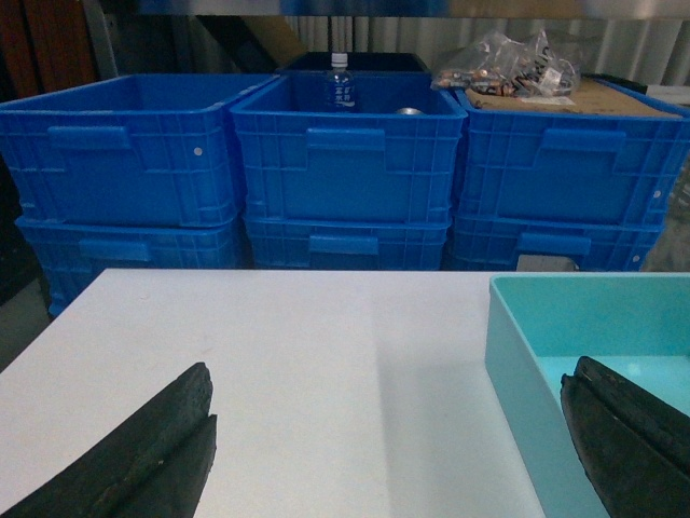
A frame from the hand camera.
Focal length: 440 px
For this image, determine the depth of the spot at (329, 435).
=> It's 15.1 inches away.
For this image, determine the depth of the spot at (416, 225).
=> It's 25.4 inches away.
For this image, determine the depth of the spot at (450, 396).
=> It's 16.6 inches away.
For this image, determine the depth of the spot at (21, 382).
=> It's 17.1 inches away.
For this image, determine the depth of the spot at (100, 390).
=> It's 16.9 inches away.
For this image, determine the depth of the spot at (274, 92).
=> It's 30.5 inches away.
